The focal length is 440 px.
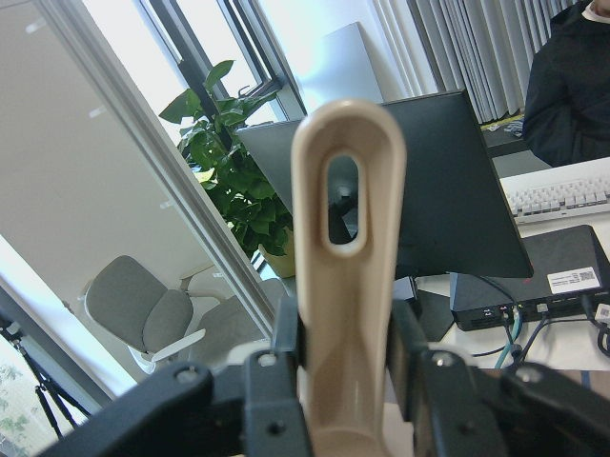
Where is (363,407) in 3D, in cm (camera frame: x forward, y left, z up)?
(16.4, -2.0, -6.8)

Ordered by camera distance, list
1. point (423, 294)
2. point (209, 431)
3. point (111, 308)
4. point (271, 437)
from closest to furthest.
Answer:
point (271, 437), point (209, 431), point (423, 294), point (111, 308)

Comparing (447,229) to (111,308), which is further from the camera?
(111,308)

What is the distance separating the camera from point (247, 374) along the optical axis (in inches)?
4.12

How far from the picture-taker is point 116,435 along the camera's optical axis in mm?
84

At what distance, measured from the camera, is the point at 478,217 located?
63.9 cm

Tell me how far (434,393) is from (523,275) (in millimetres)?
643

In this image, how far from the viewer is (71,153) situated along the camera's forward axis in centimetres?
167.0

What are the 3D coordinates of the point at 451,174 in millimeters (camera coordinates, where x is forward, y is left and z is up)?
(617, -199, 74)

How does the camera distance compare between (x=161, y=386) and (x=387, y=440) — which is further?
(x=387, y=440)

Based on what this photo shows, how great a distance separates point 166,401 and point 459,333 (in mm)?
812

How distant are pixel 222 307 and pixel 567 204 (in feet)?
4.314

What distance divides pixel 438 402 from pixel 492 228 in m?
0.596

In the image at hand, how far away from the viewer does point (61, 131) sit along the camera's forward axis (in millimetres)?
1643

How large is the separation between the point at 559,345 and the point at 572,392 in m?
0.722

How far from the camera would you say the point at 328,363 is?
157mm

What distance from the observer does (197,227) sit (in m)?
0.687

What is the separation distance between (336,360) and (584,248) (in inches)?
32.45

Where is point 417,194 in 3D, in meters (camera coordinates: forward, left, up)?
(0.675, -0.167, 0.050)

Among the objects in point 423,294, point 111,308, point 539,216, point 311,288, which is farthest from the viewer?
point 111,308

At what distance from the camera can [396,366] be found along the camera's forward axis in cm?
13.5

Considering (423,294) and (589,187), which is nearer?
(423,294)

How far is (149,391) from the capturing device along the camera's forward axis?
0.318 feet
